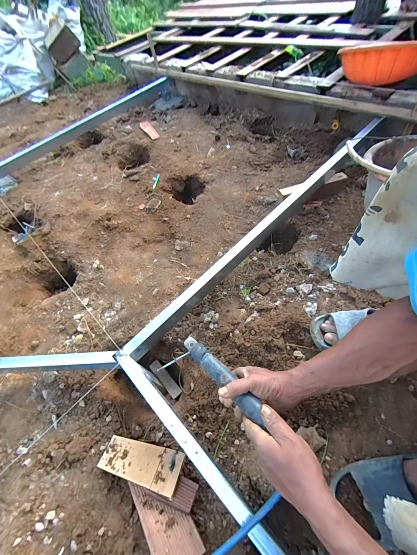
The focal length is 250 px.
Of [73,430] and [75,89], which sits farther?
[75,89]

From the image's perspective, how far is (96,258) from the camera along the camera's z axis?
93.9cm

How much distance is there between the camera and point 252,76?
1220 millimetres

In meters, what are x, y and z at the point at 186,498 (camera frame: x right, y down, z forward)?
(-0.042, 0.437, 0.492)

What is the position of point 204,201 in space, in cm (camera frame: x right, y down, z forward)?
(-1.8, -31.6, 104.0)

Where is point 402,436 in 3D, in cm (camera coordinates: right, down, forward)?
(38.1, 31.3, 49.1)

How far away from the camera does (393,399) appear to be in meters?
0.53

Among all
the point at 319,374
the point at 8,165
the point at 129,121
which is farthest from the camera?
the point at 129,121

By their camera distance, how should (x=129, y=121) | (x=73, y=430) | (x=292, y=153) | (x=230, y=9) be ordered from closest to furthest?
(x=73, y=430) < (x=292, y=153) < (x=129, y=121) < (x=230, y=9)

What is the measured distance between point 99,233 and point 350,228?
37.05 inches

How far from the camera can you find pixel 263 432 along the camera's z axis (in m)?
0.37

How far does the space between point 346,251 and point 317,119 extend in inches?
39.20

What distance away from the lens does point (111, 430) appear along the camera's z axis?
23.46 inches

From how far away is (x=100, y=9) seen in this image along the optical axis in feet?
5.86

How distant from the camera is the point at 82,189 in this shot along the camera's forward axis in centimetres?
118.0

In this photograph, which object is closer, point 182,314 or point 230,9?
point 182,314

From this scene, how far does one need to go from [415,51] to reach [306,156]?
1.429ft

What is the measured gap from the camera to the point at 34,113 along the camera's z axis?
169.0 centimetres

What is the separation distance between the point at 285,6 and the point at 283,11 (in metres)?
0.06

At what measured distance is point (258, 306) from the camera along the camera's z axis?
0.73m

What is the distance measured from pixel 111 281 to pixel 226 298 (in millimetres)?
405

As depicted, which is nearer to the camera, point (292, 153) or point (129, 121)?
point (292, 153)

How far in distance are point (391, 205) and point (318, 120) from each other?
1.03 meters
